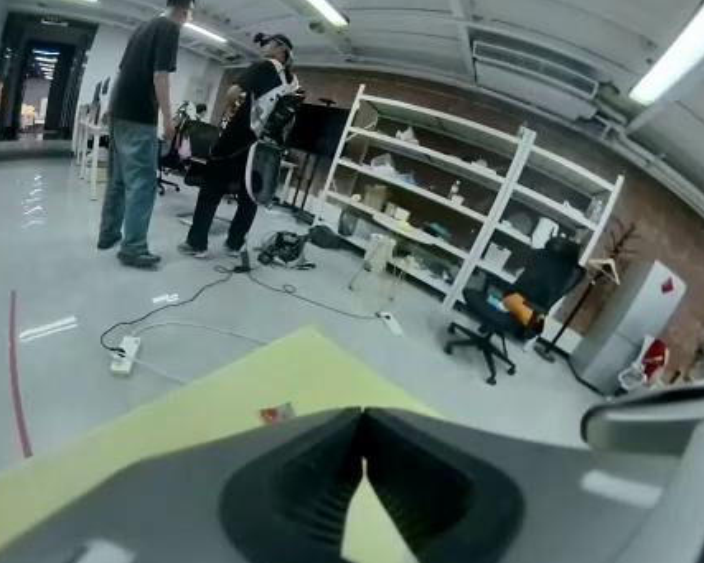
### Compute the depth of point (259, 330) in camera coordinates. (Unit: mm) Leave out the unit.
1268

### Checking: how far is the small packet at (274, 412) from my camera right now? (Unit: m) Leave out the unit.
0.446

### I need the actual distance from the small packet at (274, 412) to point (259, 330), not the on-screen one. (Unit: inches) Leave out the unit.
35.0

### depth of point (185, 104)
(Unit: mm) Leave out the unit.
2352

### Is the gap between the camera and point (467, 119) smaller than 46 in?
no

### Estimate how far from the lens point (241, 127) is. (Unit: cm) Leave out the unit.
140.8

